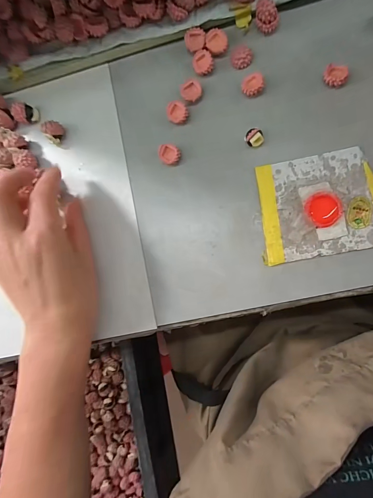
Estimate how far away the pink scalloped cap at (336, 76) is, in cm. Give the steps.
Edge pixels: (322, 75), (349, 75)
Physical size ≈ 2.3 cm
Apparent size = 349 - 322 = 27 px
Focal length ≈ 300 px
Depth = focal length · physical size / apparent size = 300 · 2.3 / 27 = 25.6 cm
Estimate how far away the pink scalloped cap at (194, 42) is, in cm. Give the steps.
Edge pixels: (193, 27), (193, 53)
Physical size ≈ 2.4 cm
Apparent size = 53 - 27 = 26 px
Depth = focal length · physical size / apparent size = 300 · 2.4 / 26 = 27.7 cm
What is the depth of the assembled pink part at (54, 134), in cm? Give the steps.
Edge pixels: (41, 123), (61, 144)
Physical size ≈ 2.9 cm
Apparent size = √((61 - 41)² + (144 - 123)²) = 29 px
Depth = focal length · physical size / apparent size = 300 · 2.9 / 29 = 30.0 cm
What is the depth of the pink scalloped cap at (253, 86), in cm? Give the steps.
Edge pixels: (254, 72), (254, 97)
Physical size ≈ 2.3 cm
Apparent size = 97 - 72 = 25 px
Depth = focal length · physical size / apparent size = 300 · 2.3 / 25 = 27.6 cm
